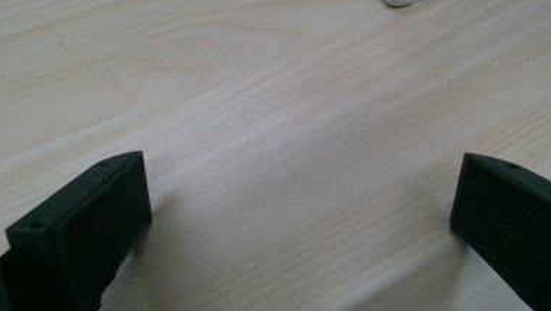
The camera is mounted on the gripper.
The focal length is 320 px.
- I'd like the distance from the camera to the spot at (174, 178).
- The camera is 108 mm from the spot at (174, 178).
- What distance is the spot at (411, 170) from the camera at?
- 110 mm from the camera.
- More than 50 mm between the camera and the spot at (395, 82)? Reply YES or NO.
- YES
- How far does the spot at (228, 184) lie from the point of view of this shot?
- 108 mm, roughly.
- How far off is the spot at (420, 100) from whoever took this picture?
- About 121 mm from the camera.
